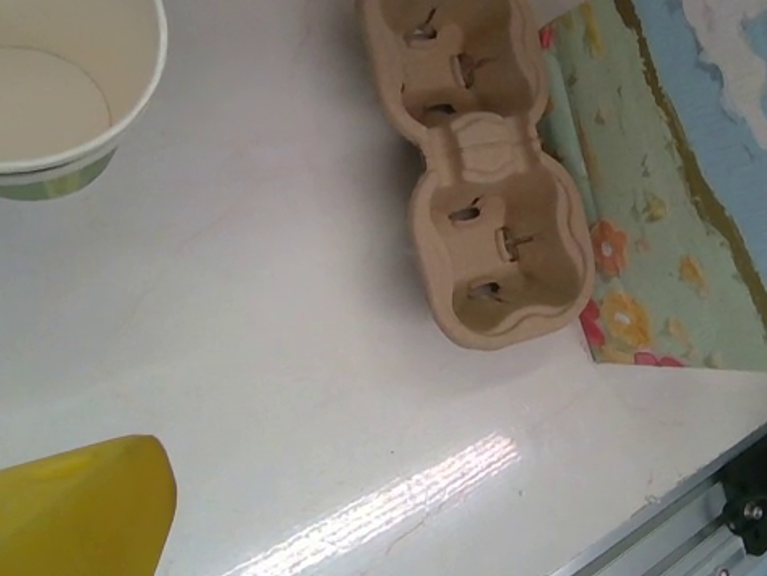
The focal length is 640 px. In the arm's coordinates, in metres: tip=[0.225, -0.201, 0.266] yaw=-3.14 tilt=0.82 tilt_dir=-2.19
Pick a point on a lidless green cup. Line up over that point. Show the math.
Lidless green cup: pixel (62, 12)
Spot straight below the gripper: (216, 390)
Offset right in the picture: about -0.074 m
Offset up in the picture: about 0.144 m
Picture right, in the arm's axes = (cos(yaw), sin(yaw)) = (cos(-3.14), sin(-3.14)) = (-1.000, -0.002)
Picture up, in the arm's axes = (-sin(yaw), cos(yaw)) = (0.002, -1.000)
Move = offset right * picture right + offset up * picture up = -0.074 * (-1.000, -0.002) + 0.144 * (0.002, -1.000) = (0.074, -0.144) m
Target = tip + move = (0.225, -0.201) + (0.074, -0.144) = (0.299, -0.345) m
Distance to move = sqrt(0.074^2 + (-0.144)^2) = 0.162 m
Lined up before moving (within 0.02 m)? 0.162 >= 0.02, so no
